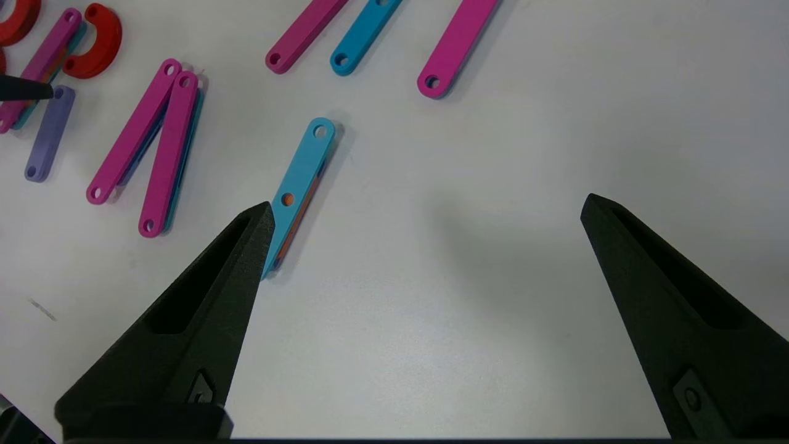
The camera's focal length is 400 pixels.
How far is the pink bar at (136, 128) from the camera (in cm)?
31.3
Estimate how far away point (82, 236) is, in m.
0.322
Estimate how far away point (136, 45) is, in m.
0.339
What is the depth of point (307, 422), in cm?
25.1
